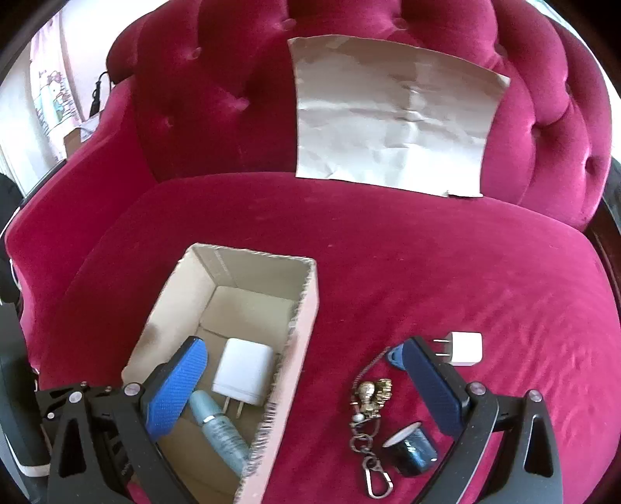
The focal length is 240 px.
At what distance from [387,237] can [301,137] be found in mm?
212

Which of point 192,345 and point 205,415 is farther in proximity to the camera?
point 205,415

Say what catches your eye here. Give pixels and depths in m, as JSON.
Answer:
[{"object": "keychain", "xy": [371, 411], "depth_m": 0.169}, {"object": "smaller white plug", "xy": [464, 348], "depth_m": 0.165}, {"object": "dark tape roll", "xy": [413, 450], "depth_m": 0.120}]

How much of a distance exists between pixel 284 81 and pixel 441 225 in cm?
31.7

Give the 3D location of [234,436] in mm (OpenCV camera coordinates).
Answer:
(-55, 128, 144)

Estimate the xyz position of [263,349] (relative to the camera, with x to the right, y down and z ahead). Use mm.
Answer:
(-35, 64, 183)

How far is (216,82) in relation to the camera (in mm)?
310

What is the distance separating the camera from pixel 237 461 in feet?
0.418

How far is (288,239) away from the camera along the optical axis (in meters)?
0.289

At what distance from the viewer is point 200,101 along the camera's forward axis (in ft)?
1.109

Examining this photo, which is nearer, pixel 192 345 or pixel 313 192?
pixel 192 345

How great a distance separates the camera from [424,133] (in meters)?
0.287

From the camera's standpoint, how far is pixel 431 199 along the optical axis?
309 mm

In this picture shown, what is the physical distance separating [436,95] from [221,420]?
0.445m

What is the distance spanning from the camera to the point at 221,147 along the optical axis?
399 millimetres

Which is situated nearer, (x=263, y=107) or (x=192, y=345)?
(x=192, y=345)

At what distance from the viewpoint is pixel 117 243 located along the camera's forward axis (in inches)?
13.46

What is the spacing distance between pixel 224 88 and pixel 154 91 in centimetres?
19.1
